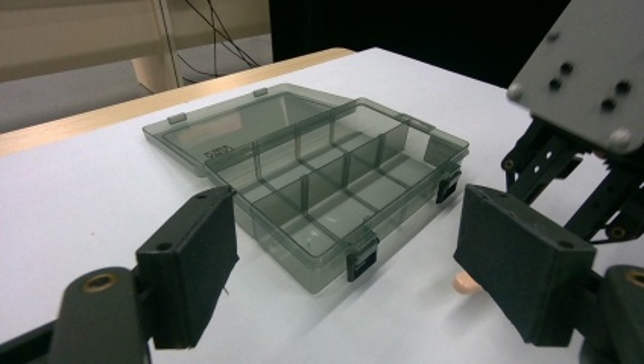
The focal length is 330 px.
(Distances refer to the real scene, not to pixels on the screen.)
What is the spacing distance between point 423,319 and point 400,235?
7.1cm

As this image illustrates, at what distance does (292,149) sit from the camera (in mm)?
397

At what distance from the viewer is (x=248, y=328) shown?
22.3 cm

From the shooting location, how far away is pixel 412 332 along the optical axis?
200 mm

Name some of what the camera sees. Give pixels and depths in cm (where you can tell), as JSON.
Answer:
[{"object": "box", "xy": [334, 188], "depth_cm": 32.0}, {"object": "stick", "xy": [465, 282]}]

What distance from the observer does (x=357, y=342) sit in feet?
0.66

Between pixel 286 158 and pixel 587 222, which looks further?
pixel 286 158

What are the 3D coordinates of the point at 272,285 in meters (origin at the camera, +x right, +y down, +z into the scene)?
(-0.036, 0.079, 0.247)

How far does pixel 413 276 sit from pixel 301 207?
4.70 inches

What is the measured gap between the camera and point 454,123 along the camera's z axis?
42.8 centimetres

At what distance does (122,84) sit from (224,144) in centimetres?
143.2

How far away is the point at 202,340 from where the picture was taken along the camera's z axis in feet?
0.73

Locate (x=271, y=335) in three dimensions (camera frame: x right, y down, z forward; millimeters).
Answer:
(-32, 102, 216)

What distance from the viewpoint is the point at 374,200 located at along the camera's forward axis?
0.30m

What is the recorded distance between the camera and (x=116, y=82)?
5.029 feet

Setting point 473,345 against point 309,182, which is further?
point 309,182

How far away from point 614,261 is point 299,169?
0.934ft
